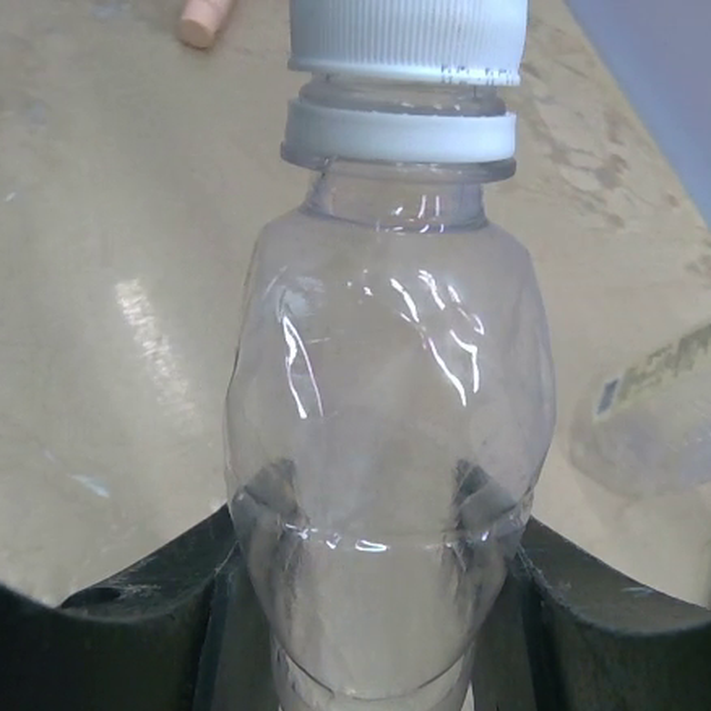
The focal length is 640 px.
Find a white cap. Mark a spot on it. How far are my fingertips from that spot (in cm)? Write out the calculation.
Where the fingertips would meet: at (376, 476), depth ≈ 14.9 cm
White cap: at (437, 41), depth ≈ 7.1 cm
Ahead = object depth − fingertip depth = 7.1 − 14.9 = -7.8 cm
Right of the fingertips ≈ 0.8 cm
Down from the fingertips ≈ -5.8 cm
Total distance = √(ahead² + right² + down²) = √((-7.8)² + 0.8² + (-5.8)²) = 9.8 cm
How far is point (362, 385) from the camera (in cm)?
8.1
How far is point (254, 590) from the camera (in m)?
0.090
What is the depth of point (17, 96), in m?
0.421
